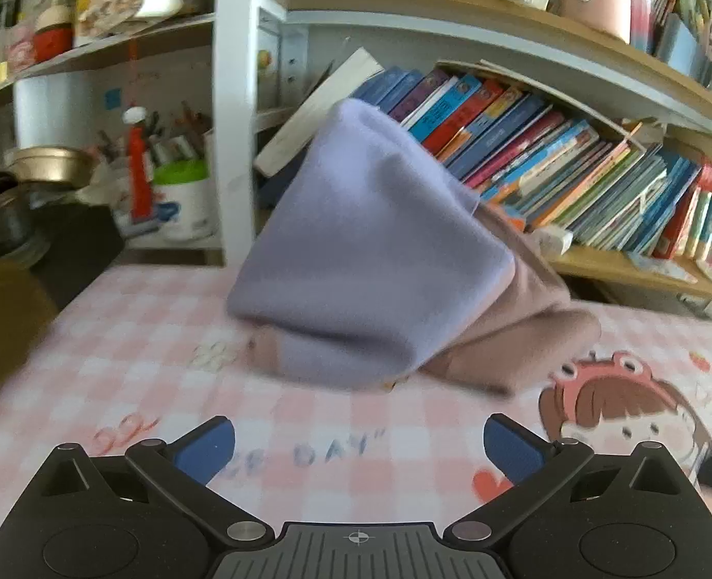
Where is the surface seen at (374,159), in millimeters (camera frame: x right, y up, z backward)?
(14, 101, -288)

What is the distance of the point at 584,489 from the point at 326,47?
661mm

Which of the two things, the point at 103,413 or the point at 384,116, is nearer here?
the point at 103,413

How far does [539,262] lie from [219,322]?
333 millimetres

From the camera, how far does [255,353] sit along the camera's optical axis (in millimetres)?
275

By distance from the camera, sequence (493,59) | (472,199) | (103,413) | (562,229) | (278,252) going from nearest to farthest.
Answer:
(103,413) → (278,252) → (472,199) → (562,229) → (493,59)

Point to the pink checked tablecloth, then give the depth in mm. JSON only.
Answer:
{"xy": [117, 342], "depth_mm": 296}

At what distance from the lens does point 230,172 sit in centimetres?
37.4

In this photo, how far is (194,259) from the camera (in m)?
0.499

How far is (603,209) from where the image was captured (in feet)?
1.474

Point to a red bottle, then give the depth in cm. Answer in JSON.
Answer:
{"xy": [140, 172], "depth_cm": 39.4}

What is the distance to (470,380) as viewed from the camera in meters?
0.275

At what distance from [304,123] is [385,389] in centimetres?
25.7

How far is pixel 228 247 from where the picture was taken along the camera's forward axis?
16.40 inches

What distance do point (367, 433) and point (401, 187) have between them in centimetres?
17.8

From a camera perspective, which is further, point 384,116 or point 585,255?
point 585,255

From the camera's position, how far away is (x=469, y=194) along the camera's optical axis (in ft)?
1.259

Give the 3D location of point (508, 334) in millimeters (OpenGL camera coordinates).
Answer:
(131, -37, -312)

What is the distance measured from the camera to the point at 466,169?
0.445 m
